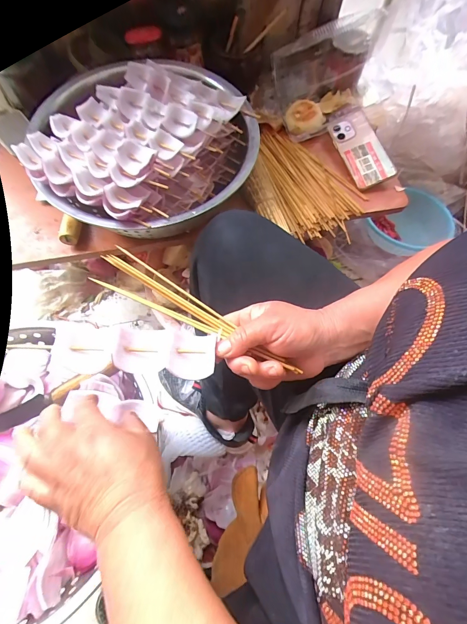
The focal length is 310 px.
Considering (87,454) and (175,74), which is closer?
(87,454)

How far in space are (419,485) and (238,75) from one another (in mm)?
833

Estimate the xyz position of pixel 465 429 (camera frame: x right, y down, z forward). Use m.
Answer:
(0.107, 0.054, 0.143)

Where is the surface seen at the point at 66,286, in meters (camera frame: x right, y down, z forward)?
(-0.415, -0.063, 0.782)

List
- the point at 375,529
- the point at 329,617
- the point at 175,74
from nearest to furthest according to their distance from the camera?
the point at 375,529 < the point at 329,617 < the point at 175,74

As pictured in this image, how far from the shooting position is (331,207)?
0.61 metres

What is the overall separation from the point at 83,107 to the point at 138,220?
0.23 m

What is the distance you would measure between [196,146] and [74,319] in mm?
529

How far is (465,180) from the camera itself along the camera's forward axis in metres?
0.91

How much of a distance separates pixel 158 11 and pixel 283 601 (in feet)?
2.78

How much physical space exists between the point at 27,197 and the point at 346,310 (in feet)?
2.01

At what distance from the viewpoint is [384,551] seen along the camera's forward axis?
13.1 cm

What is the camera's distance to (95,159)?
444 mm

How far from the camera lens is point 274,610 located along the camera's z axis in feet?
0.89

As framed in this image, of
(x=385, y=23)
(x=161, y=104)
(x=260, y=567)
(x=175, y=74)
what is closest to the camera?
(x=260, y=567)

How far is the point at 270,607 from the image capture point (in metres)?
0.27

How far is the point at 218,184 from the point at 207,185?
27mm

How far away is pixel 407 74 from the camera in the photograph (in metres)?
0.78

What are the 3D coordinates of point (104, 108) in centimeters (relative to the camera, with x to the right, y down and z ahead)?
(-21.1, -33.2, 51.6)

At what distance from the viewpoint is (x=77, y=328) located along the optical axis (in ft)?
2.55

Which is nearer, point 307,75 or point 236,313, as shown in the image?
point 236,313

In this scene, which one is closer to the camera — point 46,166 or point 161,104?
point 46,166

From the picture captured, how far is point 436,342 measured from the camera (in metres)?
0.17
